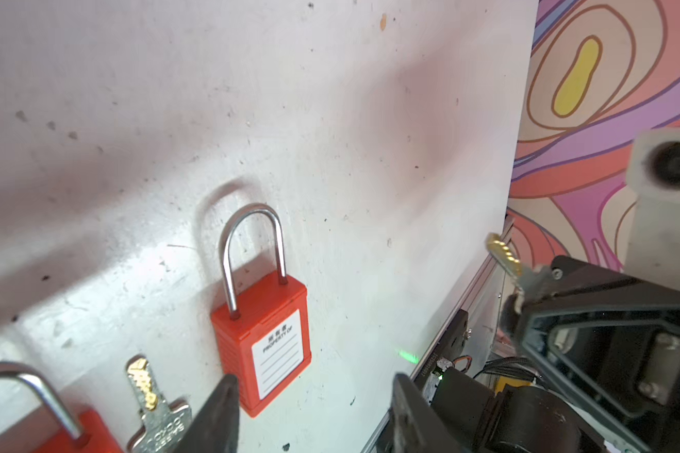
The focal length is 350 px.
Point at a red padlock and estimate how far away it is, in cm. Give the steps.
Position in the image: (262, 335)
Edges: (212, 312), (306, 306)
Span in pixels = √((306 − 212)² + (312 − 306)²) = 94 px
True span ≈ 4.1 cm
Distance = focal length × true span / span in pixels = 350 × 4.1 / 94 = 15.3 cm
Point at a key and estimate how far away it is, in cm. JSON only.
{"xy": [165, 418], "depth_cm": 13.9}
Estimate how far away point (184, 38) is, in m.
0.110
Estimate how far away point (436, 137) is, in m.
0.269
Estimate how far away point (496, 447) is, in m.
0.311
